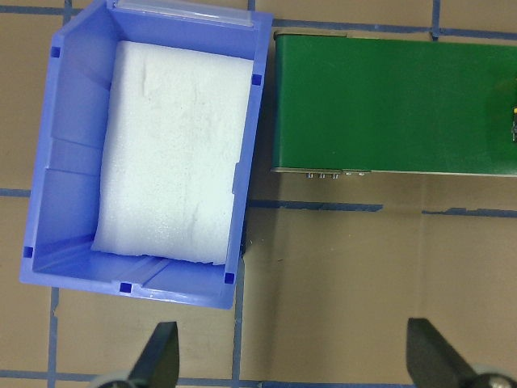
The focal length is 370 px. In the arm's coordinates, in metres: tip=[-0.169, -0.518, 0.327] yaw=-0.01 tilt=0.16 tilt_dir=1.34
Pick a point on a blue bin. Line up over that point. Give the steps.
Blue bin: pixel (58, 259)
Spot straight below the gripper: (263, 249)
Offset right in the image ≈ -0.218 m
Offset up in the image ≈ 0.004 m
Image right, in the arm's axes = (cos(yaw), sin(yaw)) = (cos(-0.01), sin(-0.01)) = (1.000, -0.010)
Image up, in the arm's axes = (-sin(yaw), cos(yaw)) = (0.010, 1.000)
Move = offset right × image right + offset up × image up = -0.218 × (1.000, -0.010) + 0.004 × (0.010, 1.000) = (-0.218, 0.006) m
Target = tip + move = (-0.169, -0.518) + (-0.218, 0.006) = (-0.387, -0.512) m
Length of the move = √((-0.218)² + 0.006²) = 0.218 m
Lined up before moving (within 0.02 m)? 0.218 ≥ 0.02, so no
